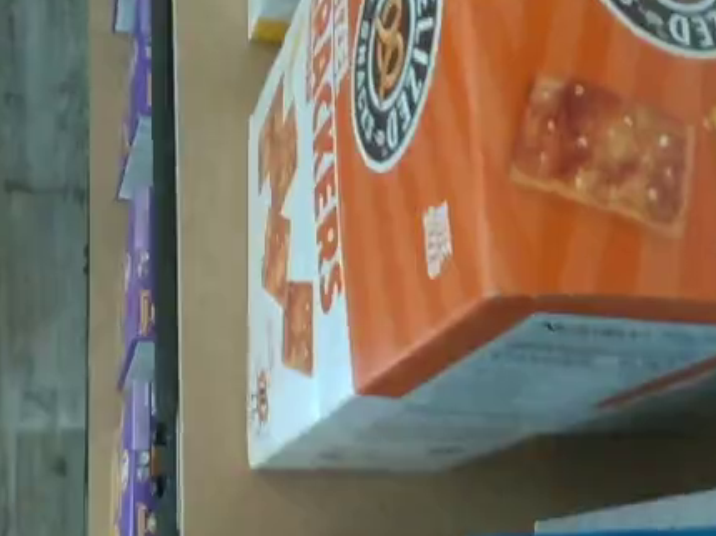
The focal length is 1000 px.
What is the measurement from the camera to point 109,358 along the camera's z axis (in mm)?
1008

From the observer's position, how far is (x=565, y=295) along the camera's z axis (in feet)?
0.548

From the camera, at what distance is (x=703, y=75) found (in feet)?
0.620

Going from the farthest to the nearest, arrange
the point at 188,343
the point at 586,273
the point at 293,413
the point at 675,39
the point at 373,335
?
the point at 188,343
the point at 293,413
the point at 373,335
the point at 675,39
the point at 586,273

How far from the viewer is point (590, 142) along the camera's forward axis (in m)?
0.177

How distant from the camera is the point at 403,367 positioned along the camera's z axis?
210 millimetres

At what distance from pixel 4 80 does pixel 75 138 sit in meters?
0.100

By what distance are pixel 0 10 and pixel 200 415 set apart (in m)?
0.952

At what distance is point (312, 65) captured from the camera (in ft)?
0.947

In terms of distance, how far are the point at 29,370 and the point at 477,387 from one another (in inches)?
35.32

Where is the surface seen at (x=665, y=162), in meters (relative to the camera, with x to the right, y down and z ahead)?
(0.055, -0.019, 0.180)

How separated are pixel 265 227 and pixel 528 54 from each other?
6.75 inches

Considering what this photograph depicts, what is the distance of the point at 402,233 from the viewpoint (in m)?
0.205

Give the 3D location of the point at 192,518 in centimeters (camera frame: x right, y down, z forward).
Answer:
(-5.6, 8.5, 34.0)

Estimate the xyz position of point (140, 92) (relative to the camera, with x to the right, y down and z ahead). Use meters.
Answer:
(-0.193, -0.156, 0.903)

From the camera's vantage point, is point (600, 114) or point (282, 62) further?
point (282, 62)

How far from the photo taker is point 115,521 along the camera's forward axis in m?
0.871

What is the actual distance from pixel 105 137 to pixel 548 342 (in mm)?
963

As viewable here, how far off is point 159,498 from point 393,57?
0.779ft

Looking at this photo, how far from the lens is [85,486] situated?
39.88 inches

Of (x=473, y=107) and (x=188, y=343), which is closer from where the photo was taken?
(x=473, y=107)

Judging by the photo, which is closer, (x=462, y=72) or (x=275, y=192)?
(x=462, y=72)

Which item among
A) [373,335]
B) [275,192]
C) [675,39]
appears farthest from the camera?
[275,192]
